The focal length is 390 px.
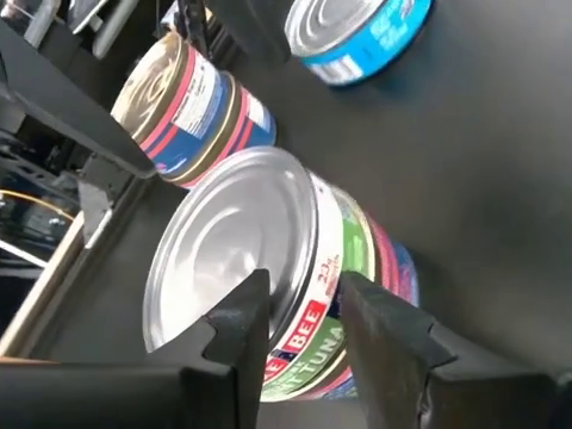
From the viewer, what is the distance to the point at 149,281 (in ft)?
0.473

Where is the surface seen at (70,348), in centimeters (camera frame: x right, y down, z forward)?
(-21.0, 13.1, 36.7)

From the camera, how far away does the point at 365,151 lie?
8.01 inches

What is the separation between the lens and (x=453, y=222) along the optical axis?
15.6 centimetres

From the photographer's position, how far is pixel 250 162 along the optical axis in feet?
0.435

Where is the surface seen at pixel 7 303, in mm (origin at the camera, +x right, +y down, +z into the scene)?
(-1534, 489, 2056)

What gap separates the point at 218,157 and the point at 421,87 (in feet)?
0.398

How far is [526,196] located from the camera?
14.1cm

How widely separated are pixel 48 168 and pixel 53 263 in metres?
0.214

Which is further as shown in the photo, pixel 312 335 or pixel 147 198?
pixel 147 198

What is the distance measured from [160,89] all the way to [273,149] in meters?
0.119

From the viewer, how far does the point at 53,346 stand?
40.1 cm

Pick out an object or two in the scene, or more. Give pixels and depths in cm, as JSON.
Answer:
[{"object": "silvery lid", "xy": [246, 257], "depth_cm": 12.0}]

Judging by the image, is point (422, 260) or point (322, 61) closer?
point (422, 260)

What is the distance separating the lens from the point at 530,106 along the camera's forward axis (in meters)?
0.152

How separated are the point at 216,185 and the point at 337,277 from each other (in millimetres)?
60

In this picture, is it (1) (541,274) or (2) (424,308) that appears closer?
(1) (541,274)

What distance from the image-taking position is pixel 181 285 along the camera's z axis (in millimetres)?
135
